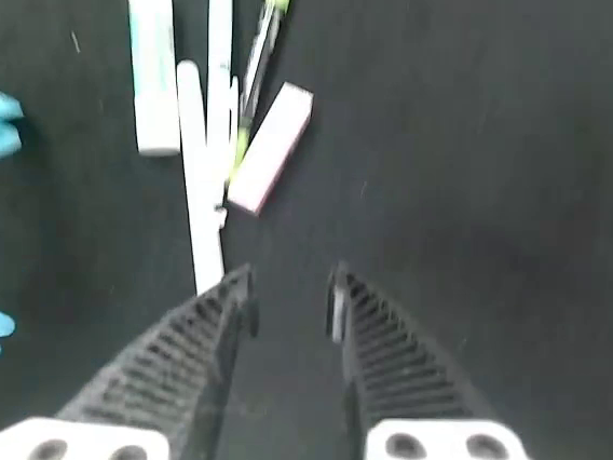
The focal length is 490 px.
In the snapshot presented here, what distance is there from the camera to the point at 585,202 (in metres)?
0.266

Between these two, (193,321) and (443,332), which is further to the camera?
(443,332)

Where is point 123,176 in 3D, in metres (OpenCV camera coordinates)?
(-0.092, -0.027, 0.244)

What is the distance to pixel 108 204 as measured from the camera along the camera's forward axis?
0.242 metres

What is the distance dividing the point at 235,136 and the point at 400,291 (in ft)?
0.378

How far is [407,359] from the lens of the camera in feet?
0.323

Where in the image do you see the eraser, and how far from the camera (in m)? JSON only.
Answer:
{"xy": [268, 148], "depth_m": 0.244}

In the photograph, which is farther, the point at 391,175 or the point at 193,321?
the point at 391,175

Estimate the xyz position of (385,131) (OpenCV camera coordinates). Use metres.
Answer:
(0.042, -0.052, 0.258)

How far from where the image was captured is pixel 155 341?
10.6 centimetres

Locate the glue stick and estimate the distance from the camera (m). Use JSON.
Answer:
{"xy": [152, 64], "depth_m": 0.237}

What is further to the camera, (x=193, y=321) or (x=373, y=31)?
(x=373, y=31)

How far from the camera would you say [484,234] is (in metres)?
0.260

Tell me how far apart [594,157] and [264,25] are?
0.619 feet

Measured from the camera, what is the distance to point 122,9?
9.82 inches

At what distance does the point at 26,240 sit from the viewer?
238mm

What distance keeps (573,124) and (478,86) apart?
0.055 meters

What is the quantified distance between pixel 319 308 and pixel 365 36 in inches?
5.73

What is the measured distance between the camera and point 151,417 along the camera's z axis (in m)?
0.086
